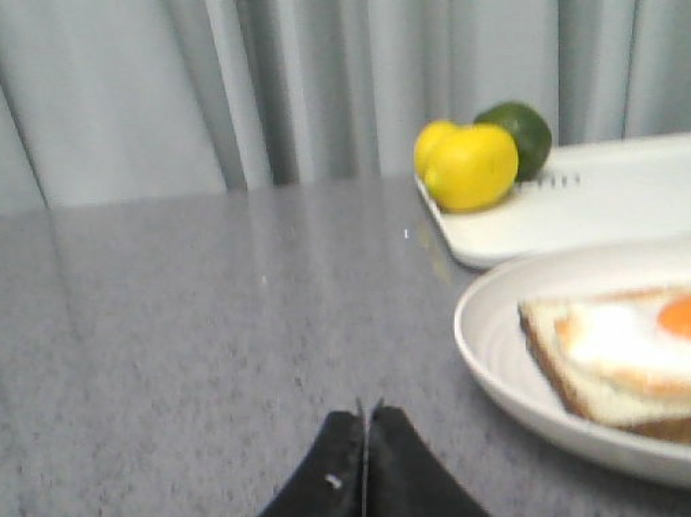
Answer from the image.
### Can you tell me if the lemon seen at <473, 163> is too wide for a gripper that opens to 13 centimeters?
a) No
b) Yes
a

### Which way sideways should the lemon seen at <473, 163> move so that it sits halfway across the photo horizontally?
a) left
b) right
a

